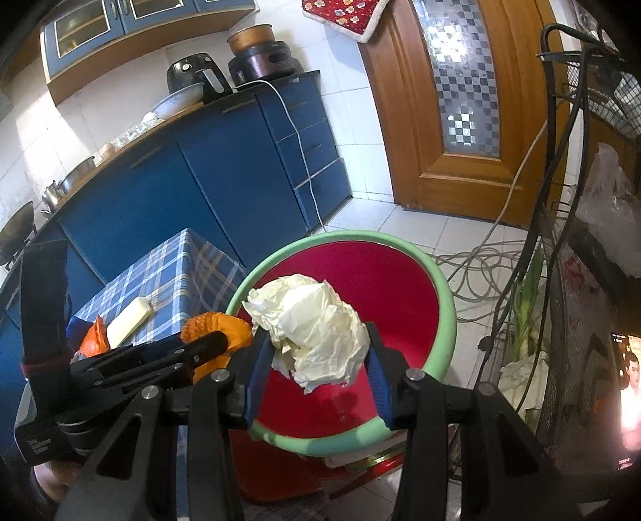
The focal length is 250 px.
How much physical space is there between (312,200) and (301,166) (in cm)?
18.9

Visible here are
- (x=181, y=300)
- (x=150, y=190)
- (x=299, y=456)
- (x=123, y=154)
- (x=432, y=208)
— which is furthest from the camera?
(x=432, y=208)

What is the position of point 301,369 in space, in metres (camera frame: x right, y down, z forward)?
(-0.007, 0.045, 0.099)

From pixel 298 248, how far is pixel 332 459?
1.119ft

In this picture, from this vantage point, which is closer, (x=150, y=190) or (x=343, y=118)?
(x=150, y=190)

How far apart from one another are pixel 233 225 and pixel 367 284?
0.722 metres

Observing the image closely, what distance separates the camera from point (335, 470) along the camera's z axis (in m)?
0.305

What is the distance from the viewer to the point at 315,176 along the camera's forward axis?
1171 mm

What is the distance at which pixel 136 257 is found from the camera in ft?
2.092

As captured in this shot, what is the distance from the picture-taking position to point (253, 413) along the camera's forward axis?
0.069 m

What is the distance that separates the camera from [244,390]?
71 millimetres

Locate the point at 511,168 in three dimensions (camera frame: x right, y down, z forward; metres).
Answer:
(0.791, -0.392, 0.712)

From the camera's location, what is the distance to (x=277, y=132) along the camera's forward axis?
93.1 centimetres

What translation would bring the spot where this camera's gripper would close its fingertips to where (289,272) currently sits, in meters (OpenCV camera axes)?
(-0.039, -0.027, 0.192)

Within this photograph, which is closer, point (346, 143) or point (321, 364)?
point (321, 364)

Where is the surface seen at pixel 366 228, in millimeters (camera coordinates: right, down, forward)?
(243, -181, 1197)

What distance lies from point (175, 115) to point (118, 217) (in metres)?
0.372

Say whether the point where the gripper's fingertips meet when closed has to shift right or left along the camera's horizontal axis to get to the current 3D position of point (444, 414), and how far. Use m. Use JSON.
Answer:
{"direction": "right", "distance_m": 0.036}

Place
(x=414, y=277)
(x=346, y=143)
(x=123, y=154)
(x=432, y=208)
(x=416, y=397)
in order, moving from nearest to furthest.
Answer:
(x=416, y=397) < (x=414, y=277) < (x=123, y=154) < (x=432, y=208) < (x=346, y=143)

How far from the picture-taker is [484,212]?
3.013 feet

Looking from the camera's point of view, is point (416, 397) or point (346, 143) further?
point (346, 143)

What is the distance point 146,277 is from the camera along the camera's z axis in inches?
14.26

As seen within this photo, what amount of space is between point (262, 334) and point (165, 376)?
59 mm

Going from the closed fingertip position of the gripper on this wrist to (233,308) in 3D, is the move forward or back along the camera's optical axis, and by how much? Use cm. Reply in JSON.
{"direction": "forward", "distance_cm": 15.3}

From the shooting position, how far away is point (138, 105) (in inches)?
30.69

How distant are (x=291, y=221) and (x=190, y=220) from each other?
0.493 m

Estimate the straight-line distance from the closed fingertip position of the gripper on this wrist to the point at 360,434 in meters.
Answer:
0.077
